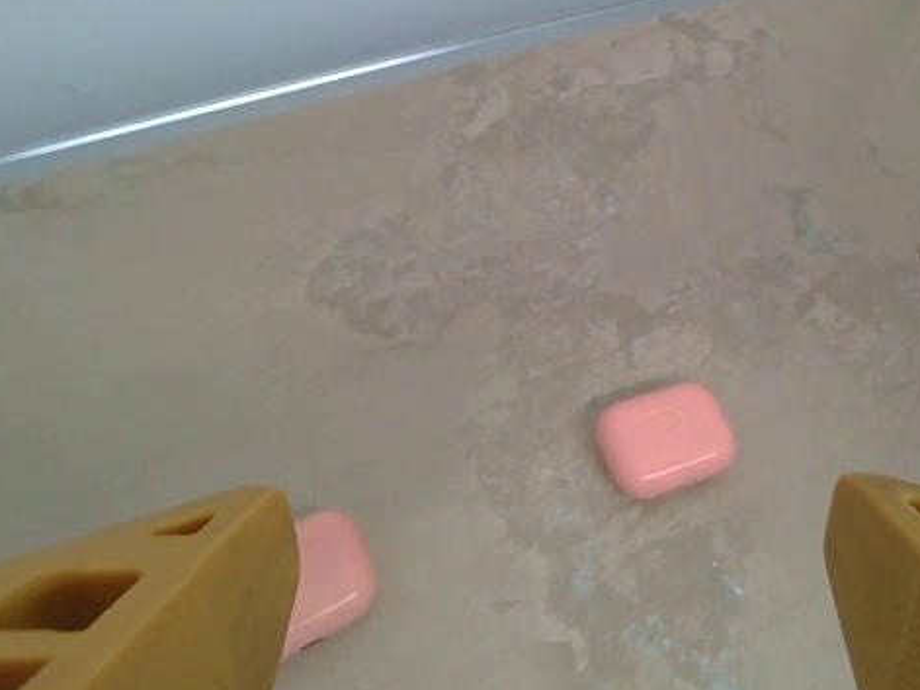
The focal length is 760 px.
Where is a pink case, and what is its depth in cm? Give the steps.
Location: (667, 436)
Endpoints: (607, 460), (726, 417)
Size in the image = √((726 - 607)² + (460 - 417)²) = 127 px
Actual size ≈ 5.9 cm
Depth = focal length · actual size / size in the image = 760 · 5.9 / 127 = 35.3 cm
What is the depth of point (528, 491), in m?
0.336
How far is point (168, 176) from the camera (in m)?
0.441
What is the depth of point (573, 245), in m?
0.430
